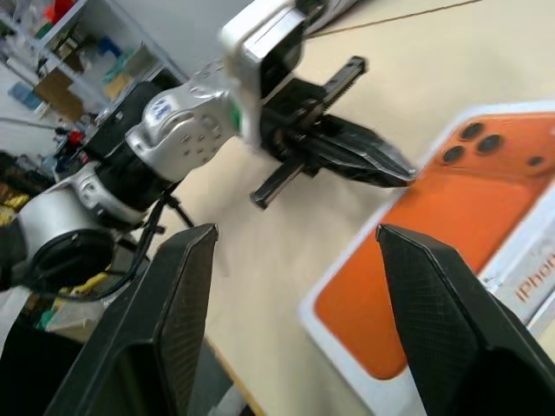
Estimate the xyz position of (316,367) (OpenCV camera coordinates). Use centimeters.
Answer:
(2.3, 8.6, 18.4)

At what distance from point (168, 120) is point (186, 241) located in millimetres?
186

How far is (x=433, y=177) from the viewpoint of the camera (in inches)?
7.17

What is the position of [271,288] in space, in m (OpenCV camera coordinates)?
(-0.001, 0.060, 0.254)

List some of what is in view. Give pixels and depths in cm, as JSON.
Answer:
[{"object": "box side wall", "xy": [533, 282], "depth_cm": 12.8}]

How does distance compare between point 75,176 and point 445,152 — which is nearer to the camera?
point 445,152

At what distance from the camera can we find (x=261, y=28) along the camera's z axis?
0.547 feet

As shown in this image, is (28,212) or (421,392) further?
(28,212)

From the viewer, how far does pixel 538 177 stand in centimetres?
14.1

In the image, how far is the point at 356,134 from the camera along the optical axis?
0.198 meters

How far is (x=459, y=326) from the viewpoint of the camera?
62mm

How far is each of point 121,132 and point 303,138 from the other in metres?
0.148

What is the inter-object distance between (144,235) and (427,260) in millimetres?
272

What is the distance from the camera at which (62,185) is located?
0.281m

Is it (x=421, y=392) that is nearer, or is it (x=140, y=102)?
(x=421, y=392)

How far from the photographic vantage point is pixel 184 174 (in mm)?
288

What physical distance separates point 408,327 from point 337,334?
0.311ft

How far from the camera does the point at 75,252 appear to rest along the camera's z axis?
26.0 centimetres
